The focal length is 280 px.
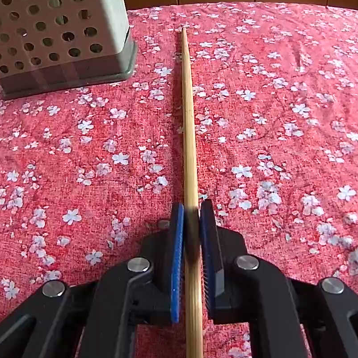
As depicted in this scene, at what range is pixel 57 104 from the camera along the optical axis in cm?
19.9

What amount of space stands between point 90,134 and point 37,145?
42mm

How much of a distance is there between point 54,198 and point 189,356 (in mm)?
111

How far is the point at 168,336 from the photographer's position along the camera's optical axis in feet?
0.346

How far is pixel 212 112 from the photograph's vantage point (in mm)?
173

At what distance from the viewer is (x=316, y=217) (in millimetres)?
125

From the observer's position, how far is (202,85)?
0.619 feet

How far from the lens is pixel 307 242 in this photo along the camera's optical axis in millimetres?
119

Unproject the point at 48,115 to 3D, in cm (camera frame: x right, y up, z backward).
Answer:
(-10.1, 4.6, -19.2)

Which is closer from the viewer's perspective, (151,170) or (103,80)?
(151,170)

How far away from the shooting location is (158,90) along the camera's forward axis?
19.1cm

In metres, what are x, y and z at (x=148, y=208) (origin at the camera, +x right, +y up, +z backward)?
(-0.016, -0.015, -0.140)

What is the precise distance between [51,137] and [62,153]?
0.021 m

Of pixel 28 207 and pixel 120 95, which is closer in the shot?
pixel 28 207

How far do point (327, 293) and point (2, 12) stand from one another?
0.785 feet

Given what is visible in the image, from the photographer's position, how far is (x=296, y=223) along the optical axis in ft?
0.410

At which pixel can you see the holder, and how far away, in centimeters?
(45,8), 14.5 centimeters

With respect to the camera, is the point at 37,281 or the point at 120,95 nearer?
the point at 37,281
